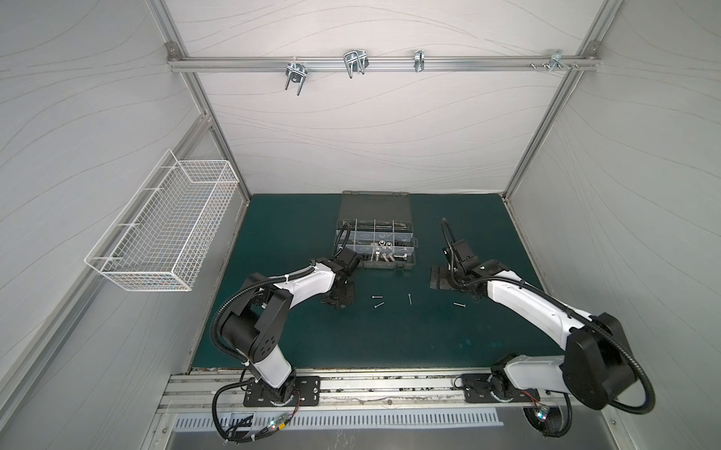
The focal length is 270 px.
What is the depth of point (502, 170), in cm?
119.5
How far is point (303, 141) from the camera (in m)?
1.073
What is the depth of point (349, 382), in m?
0.772
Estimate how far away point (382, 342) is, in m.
0.843
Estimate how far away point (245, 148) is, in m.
1.087
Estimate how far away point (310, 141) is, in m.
1.071
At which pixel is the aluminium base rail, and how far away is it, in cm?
(435, 392), 75.8 cm
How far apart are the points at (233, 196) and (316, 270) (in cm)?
36.4
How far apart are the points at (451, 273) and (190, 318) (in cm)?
81.5
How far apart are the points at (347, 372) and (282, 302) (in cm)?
45.5
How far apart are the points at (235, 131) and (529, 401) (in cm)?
126.5
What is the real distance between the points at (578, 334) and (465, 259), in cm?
27.6
